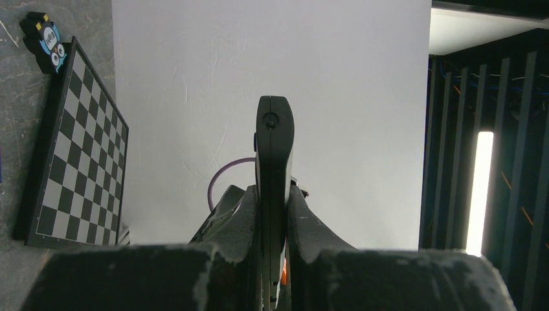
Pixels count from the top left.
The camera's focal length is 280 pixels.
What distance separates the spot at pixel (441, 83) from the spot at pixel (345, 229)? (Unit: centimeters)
193.7
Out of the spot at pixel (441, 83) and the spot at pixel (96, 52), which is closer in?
spot at pixel (96, 52)
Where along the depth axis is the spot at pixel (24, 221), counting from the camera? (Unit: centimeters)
33.8
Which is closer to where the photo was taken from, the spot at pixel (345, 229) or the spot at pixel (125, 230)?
spot at pixel (125, 230)
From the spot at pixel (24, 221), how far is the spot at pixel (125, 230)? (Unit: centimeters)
42.5
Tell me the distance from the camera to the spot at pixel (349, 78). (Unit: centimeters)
85.4
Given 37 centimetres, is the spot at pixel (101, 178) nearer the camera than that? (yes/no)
No
